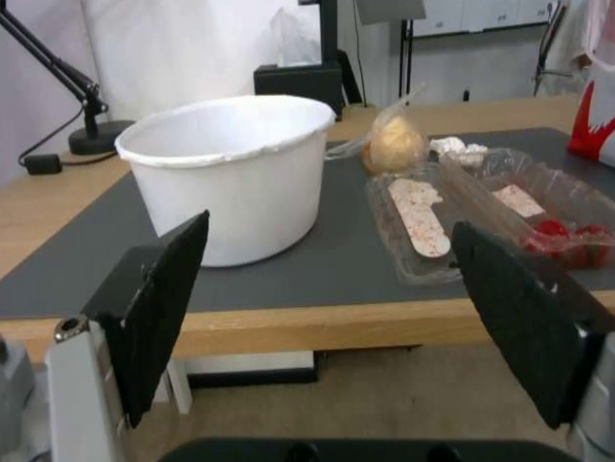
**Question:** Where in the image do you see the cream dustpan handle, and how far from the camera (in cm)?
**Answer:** I don't see any cream dustpan handle in this image.

**Question:** Does the photo show a white bowl?
**Answer:** yep

**Question:** What is the depth value of the spot at pixel [163, 447]? Roughly is fine. Reply in plain English.
**Answer:** Depth: 106 centimeters.

**Question:** Between the spot at pixel [366, 34] and the spot at pixel [91, 355], which is nearer the lens? Reply in plain English.
**Answer:** I'd say the spot at pixel [91, 355].

